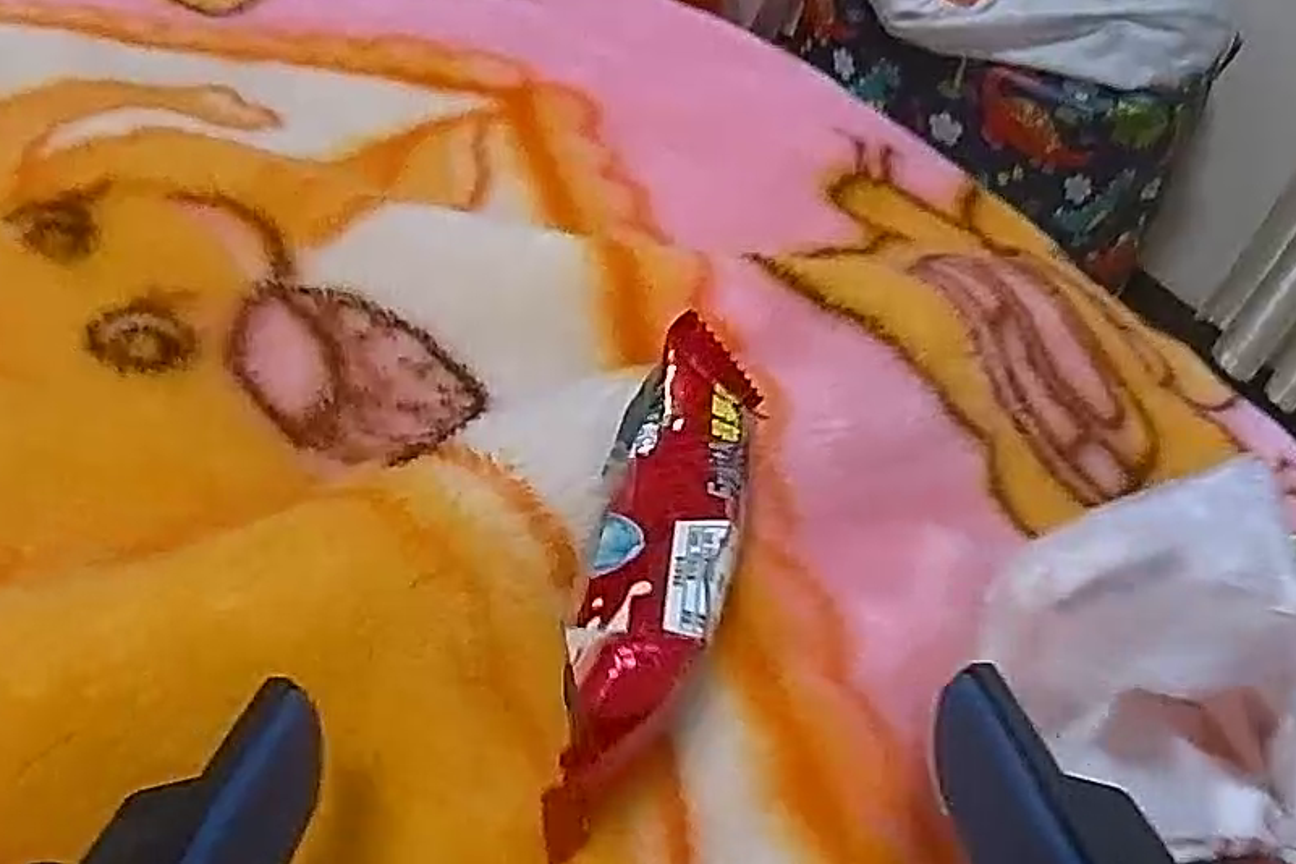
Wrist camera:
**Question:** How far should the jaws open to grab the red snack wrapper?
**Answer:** 0.9 in

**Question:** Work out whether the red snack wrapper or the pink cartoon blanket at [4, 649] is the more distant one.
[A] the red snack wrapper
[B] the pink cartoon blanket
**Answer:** A

